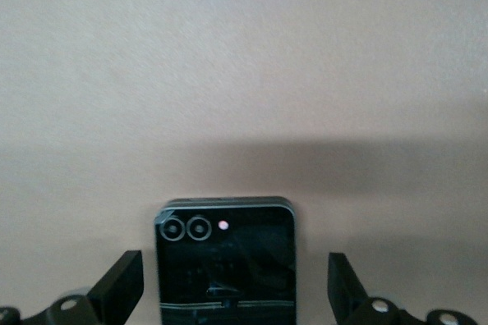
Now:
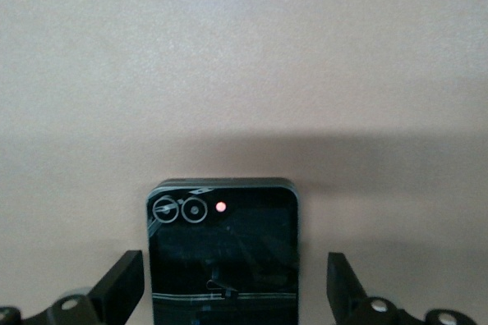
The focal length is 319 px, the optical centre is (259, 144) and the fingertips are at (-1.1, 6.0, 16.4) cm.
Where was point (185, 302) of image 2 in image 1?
[189, 311]
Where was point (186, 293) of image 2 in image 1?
[190, 302]
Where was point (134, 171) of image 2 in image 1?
[138, 179]
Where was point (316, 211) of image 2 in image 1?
[315, 212]
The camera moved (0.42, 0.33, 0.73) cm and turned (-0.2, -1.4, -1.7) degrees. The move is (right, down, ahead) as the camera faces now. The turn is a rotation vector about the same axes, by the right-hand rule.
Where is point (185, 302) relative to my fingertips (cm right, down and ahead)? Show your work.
In image 1: (189, 311)
Lens distortion: small
Without the rotation = (189, 311) rotated by (0.2, 1.4, 1.7) degrees = (192, 307)
Shift in x = 192 - 185 = 7 px, too small to triangulate
Estimated depth ~ 15.2 cm
Right of the camera = (x - centre x) * depth / focal length = (185 - 259) * 15.2 / 319 = -3.5 cm
Down from the camera = (y - centre y) * depth / focal length = (302 - 144) * 15.2 / 319 = 7.5 cm
Offset = (right, down, depth) - fingertips = (-3.5, 7.5, 15.2) - (-1.1, 6.0, 16.4) = (-2.4, 1.5, -1.2) cm
Is that point where the fingertips would close? maybe
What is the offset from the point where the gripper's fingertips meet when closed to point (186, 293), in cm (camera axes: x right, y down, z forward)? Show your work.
In image 1: (190, 302)
Lens distortion: small
Without the rotation = (190, 302) rotated by (0.2, 1.4, 1.7) degrees = (194, 298)
Shift in x = 194 - 186 = 8 px, too small to triangulate
Estimated depth ~ 15.1 cm
Right of the camera = (x - centre x) * depth / focal length = (186 - 259) * 15.1 / 319 = -3.5 cm
Down from the camera = (y - centre y) * depth / focal length = (293 - 144) * 15.1 / 319 = 7.1 cm
Offset = (right, down, depth) - fingertips = (-3.5, 7.1, 15.1) - (-1.1, 6.0, 16.4) = (-2.4, 1.1, -1.3) cm
Is that point where the fingertips would close? maybe
